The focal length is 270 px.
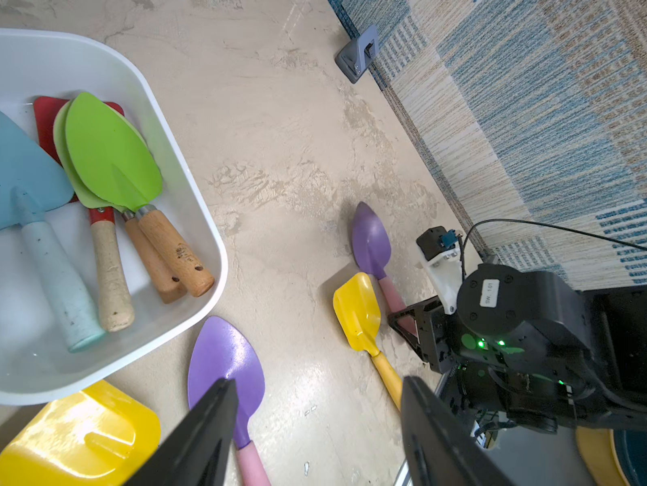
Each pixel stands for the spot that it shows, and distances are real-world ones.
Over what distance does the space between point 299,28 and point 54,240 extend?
1.573ft

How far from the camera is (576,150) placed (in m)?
0.467

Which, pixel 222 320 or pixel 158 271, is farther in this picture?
pixel 222 320

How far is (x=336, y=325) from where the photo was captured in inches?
14.02

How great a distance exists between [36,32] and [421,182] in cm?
55.0

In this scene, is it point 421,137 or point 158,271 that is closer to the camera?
point 158,271

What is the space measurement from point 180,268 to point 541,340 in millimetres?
279

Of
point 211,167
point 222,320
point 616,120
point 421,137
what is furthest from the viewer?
point 421,137

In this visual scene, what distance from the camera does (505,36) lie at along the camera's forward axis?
1.495 feet

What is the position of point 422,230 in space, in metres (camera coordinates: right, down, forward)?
(0.185, -0.022, 0.512)

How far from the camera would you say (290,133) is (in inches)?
15.81

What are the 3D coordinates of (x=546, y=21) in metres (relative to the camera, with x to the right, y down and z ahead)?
(0.348, -0.323, 0.418)

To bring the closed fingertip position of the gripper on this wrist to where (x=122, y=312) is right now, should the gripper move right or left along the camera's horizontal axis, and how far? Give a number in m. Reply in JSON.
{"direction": "left", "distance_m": 0.150}

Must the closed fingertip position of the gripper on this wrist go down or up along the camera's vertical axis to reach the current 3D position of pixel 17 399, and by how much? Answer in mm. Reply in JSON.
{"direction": "down", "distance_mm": 34}

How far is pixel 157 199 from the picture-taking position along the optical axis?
271mm

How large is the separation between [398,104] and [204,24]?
0.414 m

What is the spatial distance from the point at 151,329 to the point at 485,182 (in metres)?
0.638

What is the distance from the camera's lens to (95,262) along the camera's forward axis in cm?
23.5

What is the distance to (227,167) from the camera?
1.080 feet

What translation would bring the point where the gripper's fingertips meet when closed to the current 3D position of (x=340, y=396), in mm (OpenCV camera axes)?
(21, 125, 236)

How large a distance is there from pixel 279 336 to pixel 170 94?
0.970ft

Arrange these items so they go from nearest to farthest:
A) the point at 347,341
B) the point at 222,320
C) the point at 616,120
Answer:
the point at 222,320
the point at 347,341
the point at 616,120

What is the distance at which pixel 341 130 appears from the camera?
464 mm

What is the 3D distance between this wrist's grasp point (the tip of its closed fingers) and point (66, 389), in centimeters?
16.9

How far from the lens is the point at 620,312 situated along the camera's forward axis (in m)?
0.210

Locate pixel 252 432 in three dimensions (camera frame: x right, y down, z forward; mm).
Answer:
(-70, 174, 270)
